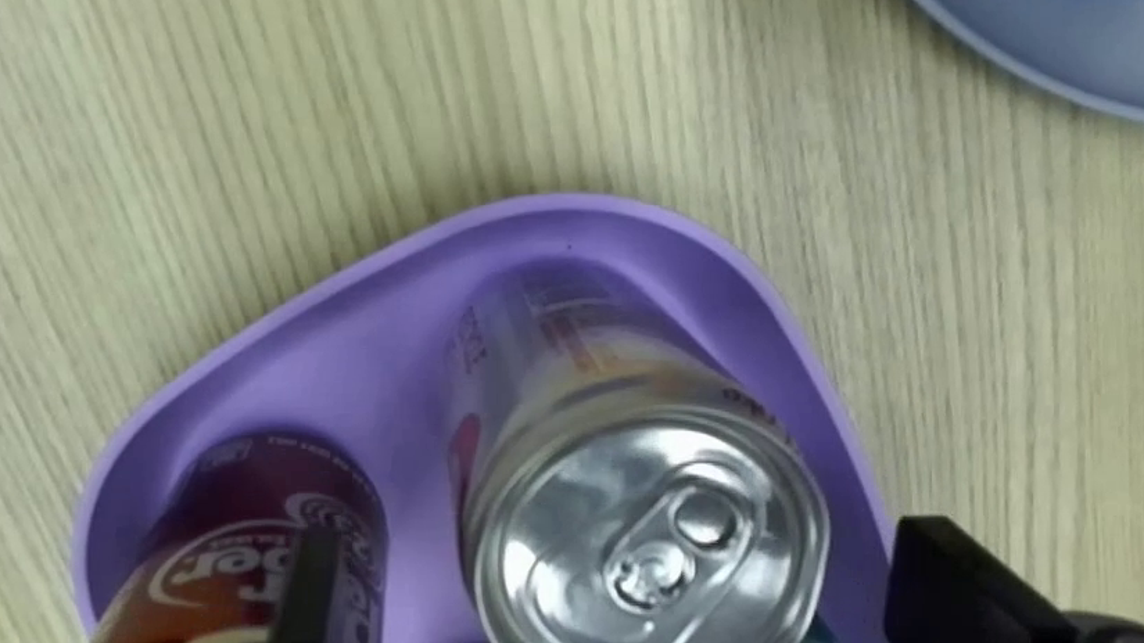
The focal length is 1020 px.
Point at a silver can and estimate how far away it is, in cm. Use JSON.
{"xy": [644, 524], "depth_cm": 14.8}
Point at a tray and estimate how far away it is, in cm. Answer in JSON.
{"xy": [329, 372], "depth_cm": 24.9}
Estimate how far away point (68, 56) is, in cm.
22.3
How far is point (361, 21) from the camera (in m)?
0.222
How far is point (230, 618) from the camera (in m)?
0.174
